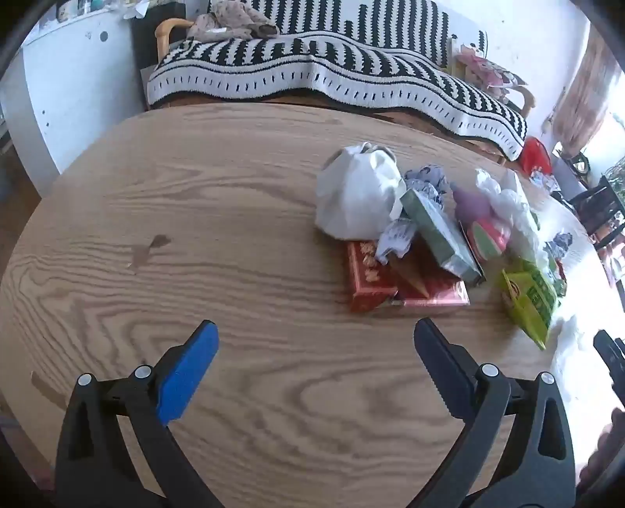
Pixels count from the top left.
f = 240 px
What's the distance to the point at column 471, row 349 from the camera position in cm? Number only. Answer: 17.9
Between the point at column 471, row 349 and the point at column 256, row 166, what's the distance in cm? Number only. Answer: 30.6
From the camera's viewpoint, is the point at column 256, row 166 closer in than the point at column 416, row 374? Answer: no
